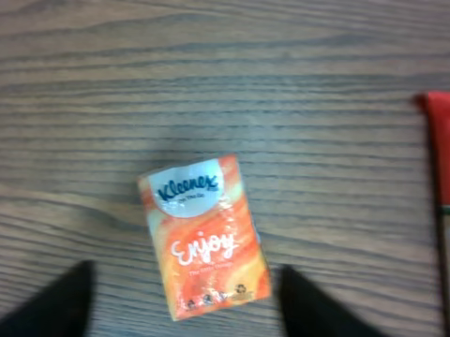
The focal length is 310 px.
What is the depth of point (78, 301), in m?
0.08
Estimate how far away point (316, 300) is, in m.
0.07
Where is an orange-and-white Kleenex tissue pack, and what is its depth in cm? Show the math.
Pixel: (205, 240)
Edges: (187, 164), (223, 307)
Apparent size = √((223 − 187)² + (307 − 164)²) = 147 px
True size ≈ 6.9 cm
Depth = focal length × true size / apparent size = 310 × 6.9 / 147 = 14.6 cm
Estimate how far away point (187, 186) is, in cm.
14.8
